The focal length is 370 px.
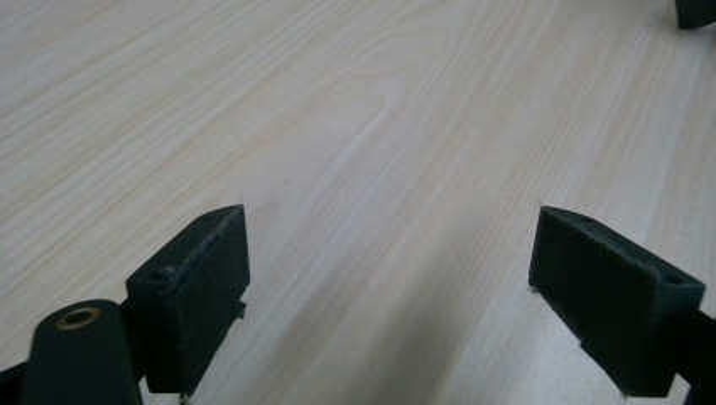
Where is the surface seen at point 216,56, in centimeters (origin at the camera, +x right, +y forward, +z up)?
(-7.5, 19.3, 7.8)

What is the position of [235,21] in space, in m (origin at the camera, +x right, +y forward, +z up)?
(-0.070, 0.208, 0.104)

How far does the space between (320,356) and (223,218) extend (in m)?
0.062

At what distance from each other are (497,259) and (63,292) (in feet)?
0.526

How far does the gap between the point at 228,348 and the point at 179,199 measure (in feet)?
0.212

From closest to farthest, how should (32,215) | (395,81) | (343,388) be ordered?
(343,388), (32,215), (395,81)

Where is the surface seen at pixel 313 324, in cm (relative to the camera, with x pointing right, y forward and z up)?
(-1.6, 12.7, -4.2)

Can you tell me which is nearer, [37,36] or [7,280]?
[7,280]

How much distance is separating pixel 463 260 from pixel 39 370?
0.402ft

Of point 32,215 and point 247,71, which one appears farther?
point 247,71

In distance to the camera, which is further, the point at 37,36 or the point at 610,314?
the point at 37,36

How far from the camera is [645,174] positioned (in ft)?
0.527

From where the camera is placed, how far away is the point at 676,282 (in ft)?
0.206

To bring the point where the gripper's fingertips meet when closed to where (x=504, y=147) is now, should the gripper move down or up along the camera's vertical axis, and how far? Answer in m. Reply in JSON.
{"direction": "up", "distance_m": 0.033}

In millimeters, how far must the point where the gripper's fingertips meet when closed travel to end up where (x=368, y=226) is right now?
33

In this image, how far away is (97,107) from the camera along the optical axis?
17.5 centimetres

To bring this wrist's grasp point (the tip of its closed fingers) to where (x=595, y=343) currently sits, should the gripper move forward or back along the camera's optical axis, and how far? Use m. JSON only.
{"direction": "back", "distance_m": 0.037}

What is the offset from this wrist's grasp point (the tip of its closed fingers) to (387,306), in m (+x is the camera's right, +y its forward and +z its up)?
(0.001, 0.017, -0.029)

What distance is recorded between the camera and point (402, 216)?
0.487 ft

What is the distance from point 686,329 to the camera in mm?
63

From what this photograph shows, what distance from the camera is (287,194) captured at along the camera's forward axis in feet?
0.500

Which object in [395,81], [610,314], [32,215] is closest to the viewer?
[610,314]

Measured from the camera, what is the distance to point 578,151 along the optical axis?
166 millimetres

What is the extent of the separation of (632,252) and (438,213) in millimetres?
82

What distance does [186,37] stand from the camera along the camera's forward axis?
0.200m

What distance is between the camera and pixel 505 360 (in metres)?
0.123

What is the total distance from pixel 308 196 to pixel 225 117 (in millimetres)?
60
